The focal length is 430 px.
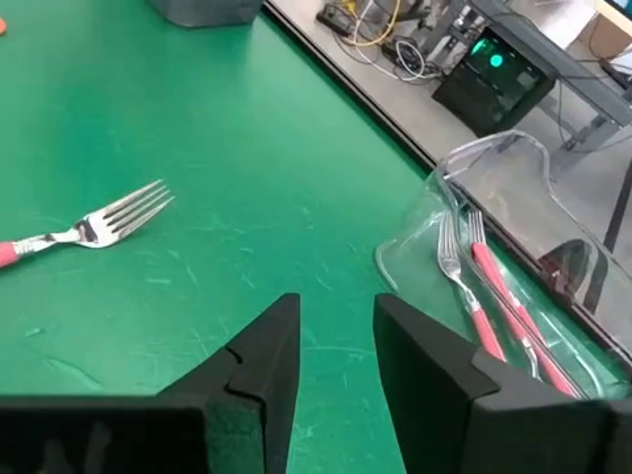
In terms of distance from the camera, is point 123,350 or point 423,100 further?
point 423,100

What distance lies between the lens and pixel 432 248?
0.415m

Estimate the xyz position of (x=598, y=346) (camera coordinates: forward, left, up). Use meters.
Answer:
(0.435, -0.283, -0.110)

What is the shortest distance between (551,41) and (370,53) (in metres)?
1.039

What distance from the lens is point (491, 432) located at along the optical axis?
54mm

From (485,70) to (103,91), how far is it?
2.670 meters

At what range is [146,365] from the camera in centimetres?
24.4

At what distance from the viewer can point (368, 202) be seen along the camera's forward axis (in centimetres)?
42.0

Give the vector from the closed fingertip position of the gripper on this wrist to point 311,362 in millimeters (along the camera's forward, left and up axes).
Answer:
(184, 10, -68)

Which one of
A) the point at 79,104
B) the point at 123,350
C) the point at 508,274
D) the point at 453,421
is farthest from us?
the point at 508,274

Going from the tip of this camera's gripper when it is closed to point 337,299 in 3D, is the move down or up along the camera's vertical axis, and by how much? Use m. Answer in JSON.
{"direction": "down", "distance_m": 0.030}

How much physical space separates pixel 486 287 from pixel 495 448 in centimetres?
37.9

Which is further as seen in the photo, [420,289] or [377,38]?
[377,38]

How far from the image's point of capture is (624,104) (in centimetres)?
237.5

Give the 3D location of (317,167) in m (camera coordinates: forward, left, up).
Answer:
(0.417, -0.002, 0.067)

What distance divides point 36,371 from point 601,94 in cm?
292.4

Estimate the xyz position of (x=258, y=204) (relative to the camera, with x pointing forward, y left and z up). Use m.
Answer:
(0.355, 0.048, 0.027)

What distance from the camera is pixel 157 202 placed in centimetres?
31.1

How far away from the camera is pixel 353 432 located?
0.278 meters

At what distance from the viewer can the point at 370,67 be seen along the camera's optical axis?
2.594 meters

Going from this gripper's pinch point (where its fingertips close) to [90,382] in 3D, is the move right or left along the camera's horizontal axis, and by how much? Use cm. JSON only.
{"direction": "left", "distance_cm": 12.9}

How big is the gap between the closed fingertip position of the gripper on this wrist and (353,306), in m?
0.233

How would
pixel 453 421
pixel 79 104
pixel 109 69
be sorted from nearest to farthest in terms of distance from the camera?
pixel 453 421 < pixel 79 104 < pixel 109 69

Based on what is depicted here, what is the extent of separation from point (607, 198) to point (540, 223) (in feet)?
9.980

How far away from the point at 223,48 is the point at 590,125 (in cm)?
329.1

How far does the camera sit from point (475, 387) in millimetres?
62

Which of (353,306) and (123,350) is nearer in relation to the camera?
(123,350)
